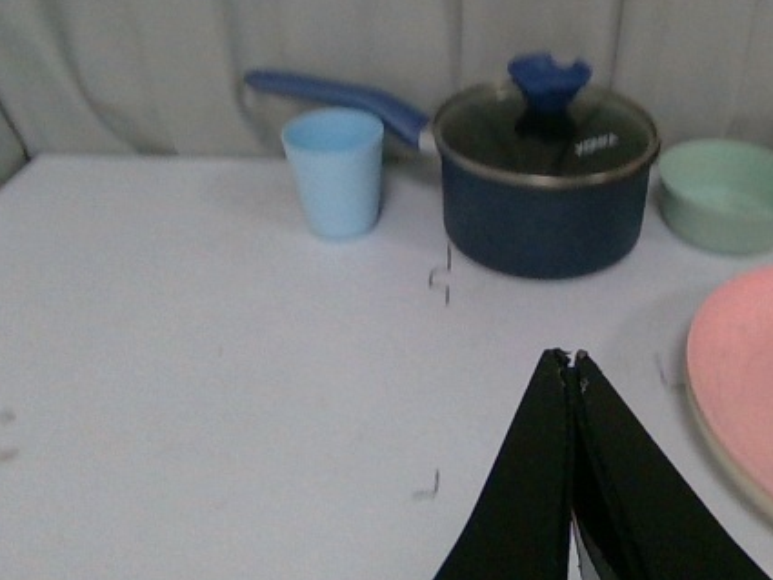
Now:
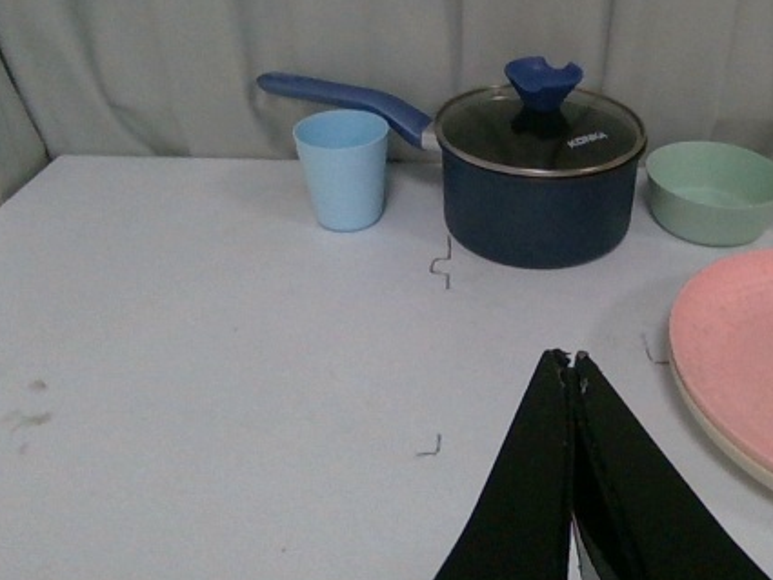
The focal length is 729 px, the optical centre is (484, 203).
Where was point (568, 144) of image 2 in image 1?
[575, 147]
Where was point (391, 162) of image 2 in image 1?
[388, 162]
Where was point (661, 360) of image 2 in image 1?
[676, 384]
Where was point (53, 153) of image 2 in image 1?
[31, 152]
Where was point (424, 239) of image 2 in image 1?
[423, 247]
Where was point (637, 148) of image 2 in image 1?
[650, 152]
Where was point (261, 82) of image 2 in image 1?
[248, 80]
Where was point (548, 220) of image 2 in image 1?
[554, 231]
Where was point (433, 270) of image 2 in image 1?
[432, 282]
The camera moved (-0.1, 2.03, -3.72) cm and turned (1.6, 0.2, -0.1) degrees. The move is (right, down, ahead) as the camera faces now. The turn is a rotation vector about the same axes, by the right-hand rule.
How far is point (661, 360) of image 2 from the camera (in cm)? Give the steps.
In image 1: (676, 384)
Lens distortion: small
With the camera's turn undone = (676, 384) rotated by (-1.6, -0.2, 0.1) degrees = (674, 406)
Parallax in y = 406 - 360 = 46 px
Pixels from centre = 406 - 203 = 203 px
Depth = (focal length * move down - pixels from centre * move ahead) / parallax = (729 * 2.03 - 203 * (-3.72)) / 46 = (1479.87 - (-755.16)) / 46 = 2235.03 / 46 = 48.6 cm
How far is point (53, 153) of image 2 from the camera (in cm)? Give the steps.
In image 1: (31, 152)
Lens distortion: small
With the camera's turn undone = (31, 152) rotated by (-1.6, -0.2, 0.1) degrees = (28, 172)
Parallax in x = 28 - 53 = -25 px
Pixels from centre = 28 - 484 = -456 px
Depth = (focal length * move right - pixels from centre * move ahead) / parallax = (729 * (-0.1) - (-456) * (-3.72)) / (-25) = (-72.9 - 1696.32) / (-25) = -1769.22 / (-25) = 70.8 cm
